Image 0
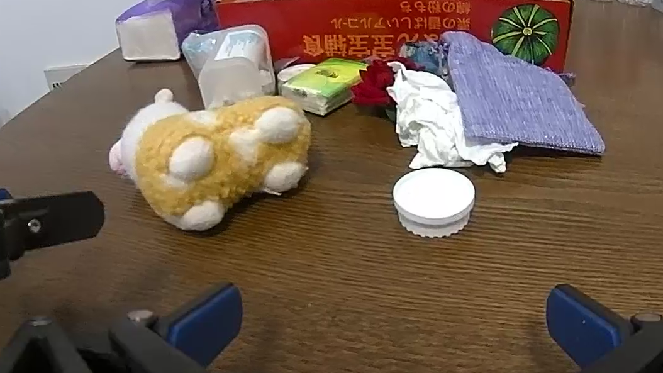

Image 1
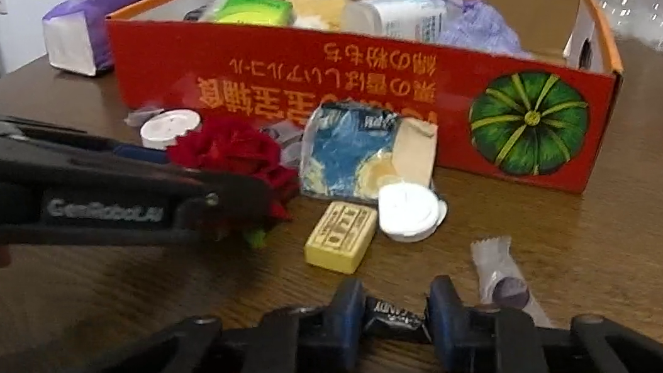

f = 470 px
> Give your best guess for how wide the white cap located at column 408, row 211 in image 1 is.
About 1.2 inches.
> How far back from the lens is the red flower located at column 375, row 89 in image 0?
About 12.6 inches.
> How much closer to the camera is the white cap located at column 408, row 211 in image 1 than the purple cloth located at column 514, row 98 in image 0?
3.8 inches.
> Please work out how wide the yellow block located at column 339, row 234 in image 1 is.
About 1.0 inches.
